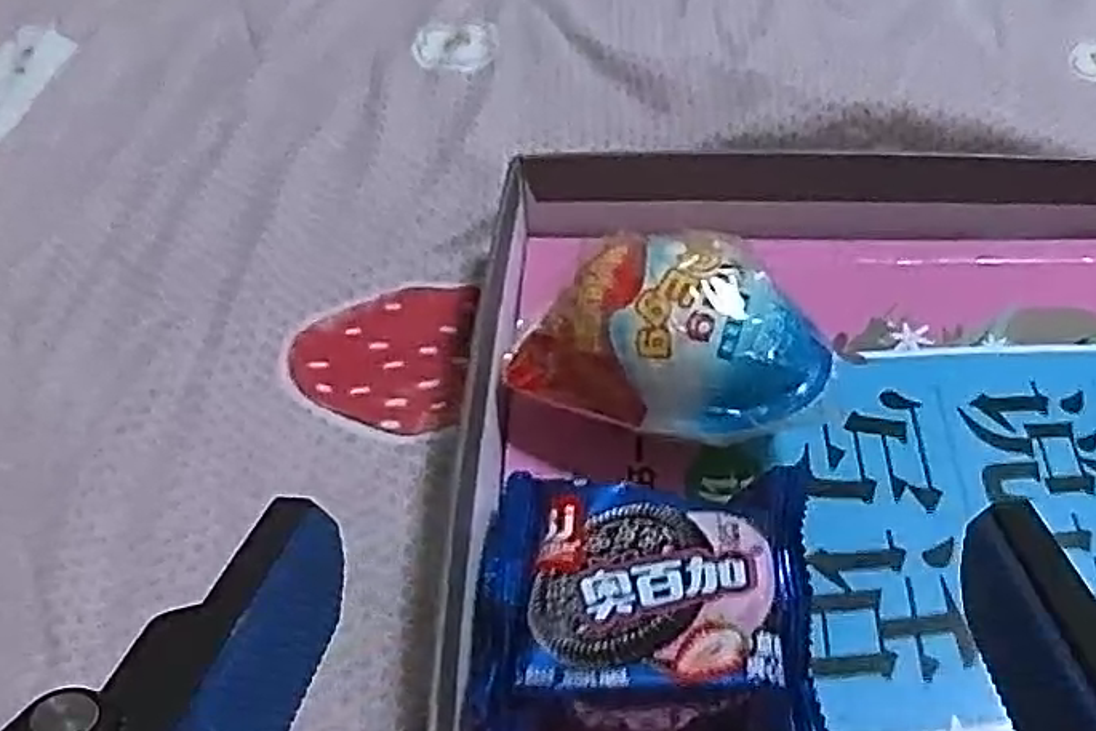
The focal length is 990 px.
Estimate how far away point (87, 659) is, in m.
0.187
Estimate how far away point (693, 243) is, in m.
0.241
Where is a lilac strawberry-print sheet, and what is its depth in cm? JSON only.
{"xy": [58, 275], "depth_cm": 28.0}
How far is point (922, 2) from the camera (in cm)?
41.8
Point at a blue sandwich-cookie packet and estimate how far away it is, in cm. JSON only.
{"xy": [637, 608], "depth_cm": 18.9}
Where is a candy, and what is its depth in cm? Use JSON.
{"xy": [672, 335], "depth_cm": 22.3}
